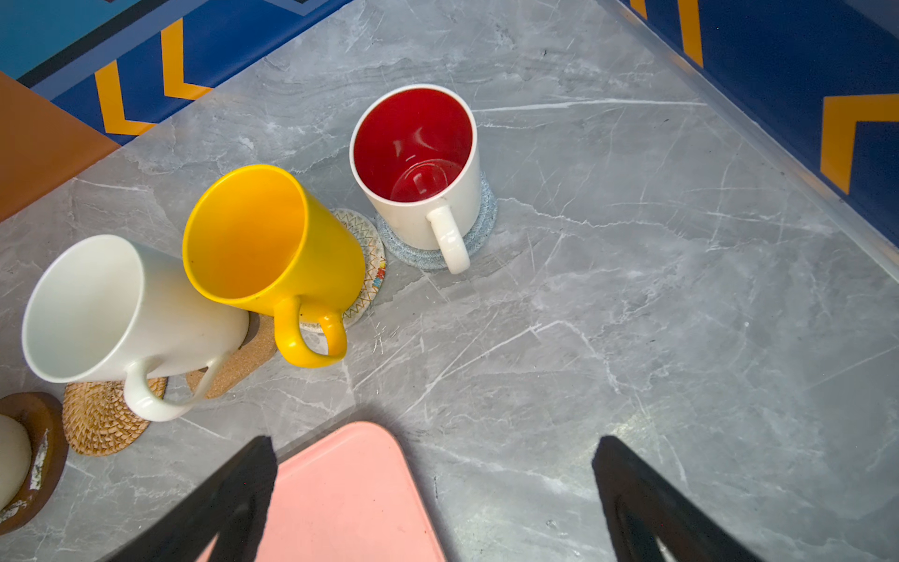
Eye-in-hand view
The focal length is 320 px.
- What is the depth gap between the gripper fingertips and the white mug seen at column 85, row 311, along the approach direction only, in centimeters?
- About 11.8 cm, forward only.
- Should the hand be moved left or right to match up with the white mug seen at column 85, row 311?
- Left, as far as I can tell.
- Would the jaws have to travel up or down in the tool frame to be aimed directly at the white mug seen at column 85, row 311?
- The gripper should go down.
